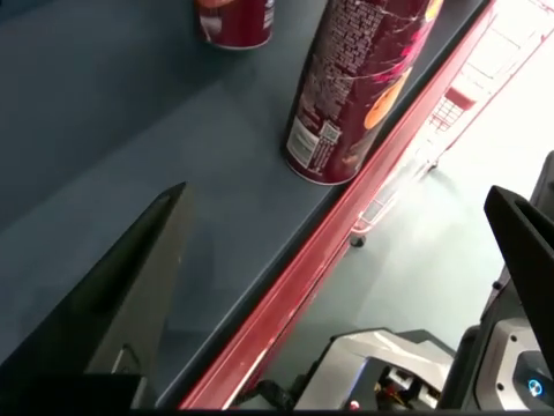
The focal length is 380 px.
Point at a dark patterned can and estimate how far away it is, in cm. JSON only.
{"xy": [236, 21], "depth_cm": 28.2}
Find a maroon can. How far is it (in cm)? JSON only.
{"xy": [374, 30], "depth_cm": 19.3}
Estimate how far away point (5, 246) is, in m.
0.21
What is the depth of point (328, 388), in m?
0.93
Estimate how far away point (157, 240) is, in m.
0.09
